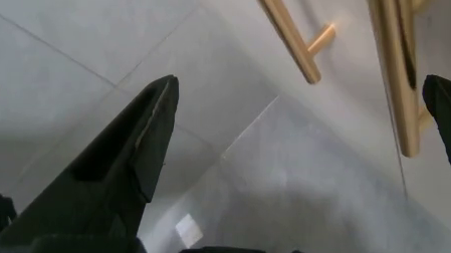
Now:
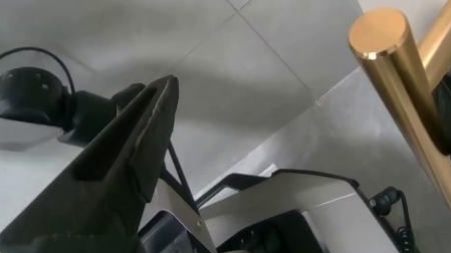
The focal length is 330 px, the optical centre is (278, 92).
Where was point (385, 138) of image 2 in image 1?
[291, 186]
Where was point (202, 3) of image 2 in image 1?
[71, 84]
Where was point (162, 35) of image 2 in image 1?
[25, 124]
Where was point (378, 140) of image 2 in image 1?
[285, 189]
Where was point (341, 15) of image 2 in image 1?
[231, 72]
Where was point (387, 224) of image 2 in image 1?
out of view
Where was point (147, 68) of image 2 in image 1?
[10, 163]
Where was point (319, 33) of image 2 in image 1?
[212, 92]
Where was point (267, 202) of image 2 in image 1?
out of view
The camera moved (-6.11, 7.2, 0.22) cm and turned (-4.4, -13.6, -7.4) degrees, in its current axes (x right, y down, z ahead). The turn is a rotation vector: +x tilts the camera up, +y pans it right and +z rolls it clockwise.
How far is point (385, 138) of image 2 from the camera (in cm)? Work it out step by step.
In image 1: (291, 186)
Lens distortion: small
With the camera's turn undone = (291, 186) rotated by (4.4, 13.6, 7.4) degrees = (359, 168)
Disparity in y = 168 − 138 = 30 px
Pixels from centre = 168 − 92 = 76 px
Depth = (focal length × move down − pixels from centre × move ahead) / disparity = (330 × 7.2 − 76 × 0.22) / 30 = (2376 − 16.72) / 30 = 2359.28 / 30 = 78.6 cm
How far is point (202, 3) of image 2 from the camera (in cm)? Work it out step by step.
In image 1: (71, 84)
Lens distortion: small
With the camera's turn undone = (71, 84) rotated by (4.4, 13.6, 7.4) degrees = (170, 41)
Disparity in y = 41 − 3 = 38 px
Pixels from centre = 41 − 92 = -51 px
Depth = (focal length × move down − pixels from centre × move ahead) / disparity = (330 × 7.2 − (-51) × 0.22) / 38 = (2376 − (-11.22)) / 38 = 2387.22 / 38 = 62.8 cm
